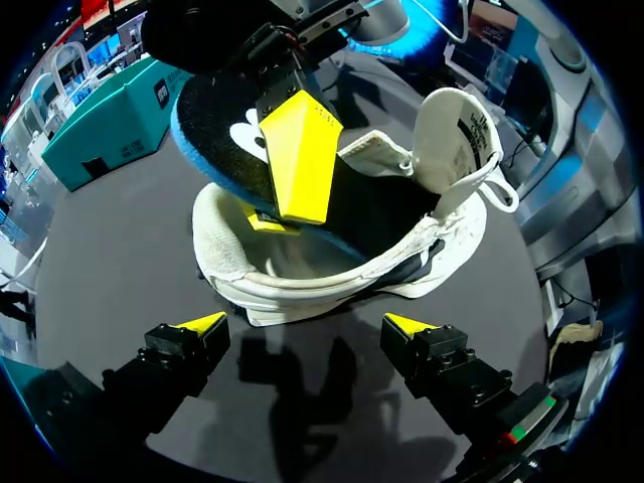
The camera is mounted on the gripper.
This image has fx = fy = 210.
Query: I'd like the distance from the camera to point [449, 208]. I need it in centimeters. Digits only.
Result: 9.8
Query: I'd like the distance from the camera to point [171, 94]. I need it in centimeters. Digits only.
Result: 28.1
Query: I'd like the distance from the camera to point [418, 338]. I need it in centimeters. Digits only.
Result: 7.1
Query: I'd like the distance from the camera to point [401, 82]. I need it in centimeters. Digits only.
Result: 46.7
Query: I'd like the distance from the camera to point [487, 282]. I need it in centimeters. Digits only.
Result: 20.6
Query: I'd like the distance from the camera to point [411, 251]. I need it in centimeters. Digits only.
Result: 10.7
